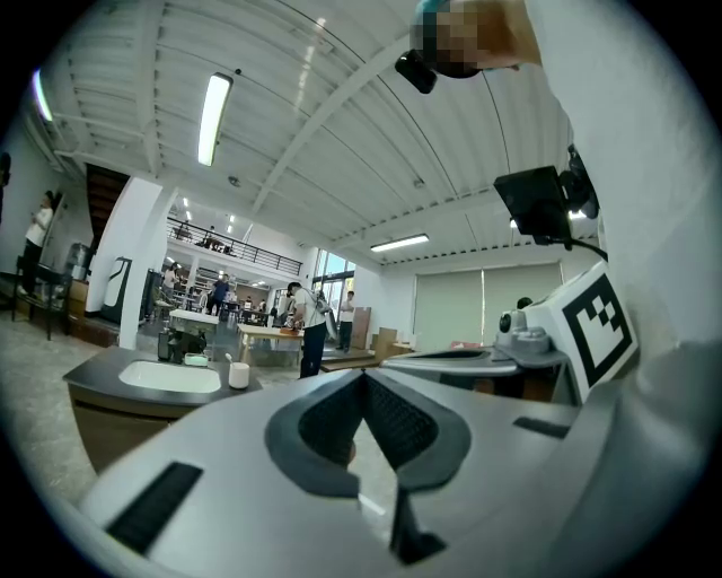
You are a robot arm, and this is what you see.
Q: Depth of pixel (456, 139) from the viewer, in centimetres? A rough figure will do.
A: 115 centimetres
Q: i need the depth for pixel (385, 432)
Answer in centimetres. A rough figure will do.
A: 8 centimetres
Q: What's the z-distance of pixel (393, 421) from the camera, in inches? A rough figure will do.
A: 3 inches
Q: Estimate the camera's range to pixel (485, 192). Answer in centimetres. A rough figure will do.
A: 164 centimetres
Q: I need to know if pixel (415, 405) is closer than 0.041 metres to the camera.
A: nope
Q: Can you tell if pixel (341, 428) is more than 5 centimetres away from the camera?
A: yep
